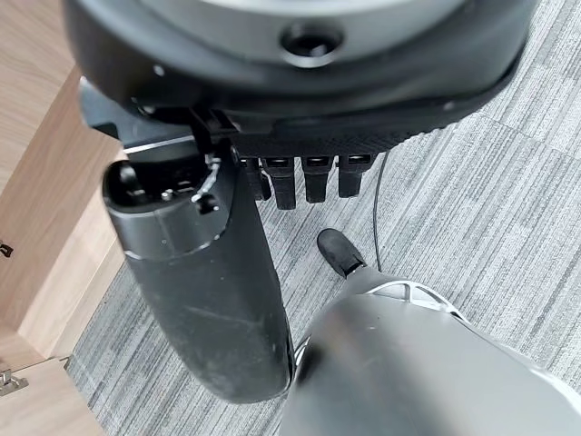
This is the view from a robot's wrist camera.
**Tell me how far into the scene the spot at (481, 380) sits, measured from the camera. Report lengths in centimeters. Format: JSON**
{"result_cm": 10.0}

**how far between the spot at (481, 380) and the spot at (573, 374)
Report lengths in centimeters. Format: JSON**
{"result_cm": 65.7}

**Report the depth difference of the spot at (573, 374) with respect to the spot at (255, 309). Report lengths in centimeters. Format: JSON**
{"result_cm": 42.4}

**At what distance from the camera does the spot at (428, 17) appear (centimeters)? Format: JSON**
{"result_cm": 3.7}

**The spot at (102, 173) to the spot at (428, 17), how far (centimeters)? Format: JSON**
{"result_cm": 71.7}

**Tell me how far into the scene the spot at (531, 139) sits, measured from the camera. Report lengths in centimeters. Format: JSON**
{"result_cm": 54.8}

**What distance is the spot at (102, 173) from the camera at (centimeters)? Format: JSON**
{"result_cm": 60.4}

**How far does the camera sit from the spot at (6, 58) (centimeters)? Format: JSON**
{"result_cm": 50.9}

